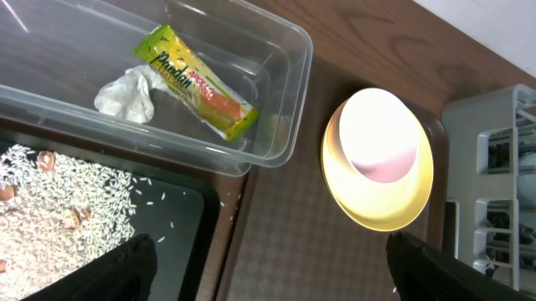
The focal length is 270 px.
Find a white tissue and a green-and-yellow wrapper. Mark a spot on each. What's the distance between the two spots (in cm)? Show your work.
White tissue: at (123, 101), depth ~ 24.7 cm
Green-and-yellow wrapper: at (214, 103), depth ~ 29.7 cm
Difference across the image ~ 7.4 cm
Depth difference = 29.7 - 24.7 = 5.0 cm
Distance = sqrt(difference across the image**2 + depth difference**2) = sqrt(7.4**2 + 5.0**2) = 8.9 cm
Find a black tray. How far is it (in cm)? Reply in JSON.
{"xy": [188, 208], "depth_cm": 28.7}
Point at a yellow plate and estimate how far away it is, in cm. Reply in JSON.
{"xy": [383, 205], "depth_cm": 37.3}
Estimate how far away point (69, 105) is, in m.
0.18
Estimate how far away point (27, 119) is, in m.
0.25
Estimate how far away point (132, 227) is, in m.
0.27
